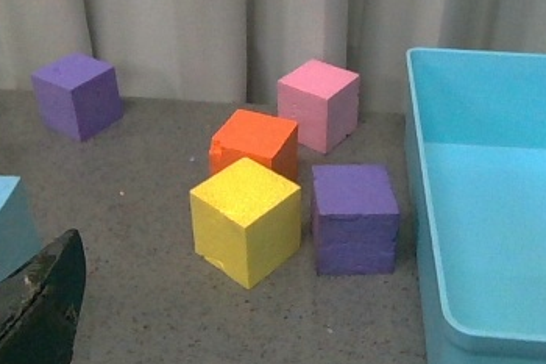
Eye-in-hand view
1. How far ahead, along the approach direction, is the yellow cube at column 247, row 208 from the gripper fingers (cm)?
27
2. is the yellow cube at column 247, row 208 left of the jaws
yep
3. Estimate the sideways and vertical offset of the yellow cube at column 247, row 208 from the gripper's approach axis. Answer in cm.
left: 3, down: 21
